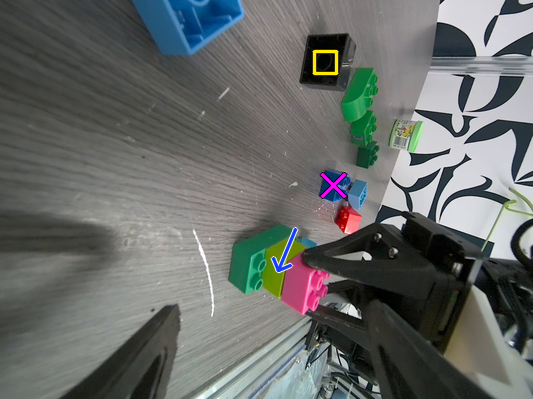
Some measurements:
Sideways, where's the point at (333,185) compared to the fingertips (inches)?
2.9 inches right
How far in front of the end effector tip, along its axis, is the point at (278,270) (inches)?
2.3 inches
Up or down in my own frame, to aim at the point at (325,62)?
Up
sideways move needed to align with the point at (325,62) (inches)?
1.6 inches right
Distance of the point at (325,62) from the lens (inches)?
6.3 inches
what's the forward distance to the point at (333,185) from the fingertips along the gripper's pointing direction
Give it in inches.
6.8 inches
